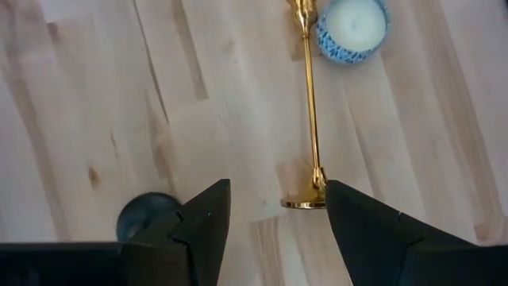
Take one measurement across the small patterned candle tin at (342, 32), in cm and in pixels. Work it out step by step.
Real size ≈ 6.2 cm
Edges: (317, 32), (388, 32)
Size in pixels = 388 - 317 = 71 px
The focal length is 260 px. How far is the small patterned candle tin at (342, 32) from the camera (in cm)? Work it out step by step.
Distance from the camera = focal length · real size / size in pixels = 260 · 6.2 / 71 = 22.7 cm
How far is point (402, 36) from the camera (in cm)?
25.8
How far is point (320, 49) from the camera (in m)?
0.25
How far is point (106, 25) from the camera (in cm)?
24.8
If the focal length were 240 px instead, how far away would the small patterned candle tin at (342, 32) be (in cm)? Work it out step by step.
Distance from the camera = focal length · real size / size in pixels = 240 · 6.2 / 71 = 21.0 cm
